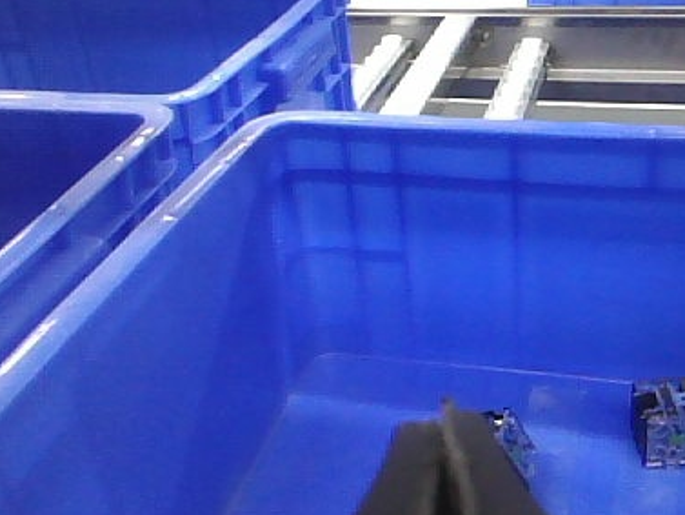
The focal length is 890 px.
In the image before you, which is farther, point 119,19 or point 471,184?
point 119,19

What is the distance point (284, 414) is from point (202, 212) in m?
0.15

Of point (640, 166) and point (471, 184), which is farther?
point (471, 184)

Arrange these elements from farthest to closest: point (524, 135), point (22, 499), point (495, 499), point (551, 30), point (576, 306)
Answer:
point (551, 30), point (576, 306), point (524, 135), point (22, 499), point (495, 499)

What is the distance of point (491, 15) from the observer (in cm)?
101.4

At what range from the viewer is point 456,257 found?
18.82 inches

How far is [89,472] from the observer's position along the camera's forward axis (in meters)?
0.34

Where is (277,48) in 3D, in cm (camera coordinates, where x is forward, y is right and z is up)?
(60.2, -4.3, 14.0)

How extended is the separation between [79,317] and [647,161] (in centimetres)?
26.1

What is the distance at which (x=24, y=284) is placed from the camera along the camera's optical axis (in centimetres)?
39.1

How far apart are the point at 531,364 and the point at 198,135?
23.3 centimetres

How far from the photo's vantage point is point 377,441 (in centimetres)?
47.8

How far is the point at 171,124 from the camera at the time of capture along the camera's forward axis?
49.1cm

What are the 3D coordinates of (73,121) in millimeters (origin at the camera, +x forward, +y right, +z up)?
(507, -146, 75)

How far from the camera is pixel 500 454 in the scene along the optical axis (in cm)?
9.9

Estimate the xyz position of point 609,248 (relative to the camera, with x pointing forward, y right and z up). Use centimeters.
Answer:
(44.4, 13.6, 0.5)

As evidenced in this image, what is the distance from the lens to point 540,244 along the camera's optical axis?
1.496 feet

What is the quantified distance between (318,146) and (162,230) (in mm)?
113

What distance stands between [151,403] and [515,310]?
0.20 meters

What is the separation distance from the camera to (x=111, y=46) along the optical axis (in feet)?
2.79

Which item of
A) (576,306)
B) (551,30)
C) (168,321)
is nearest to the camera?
(168,321)

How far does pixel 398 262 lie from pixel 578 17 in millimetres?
615
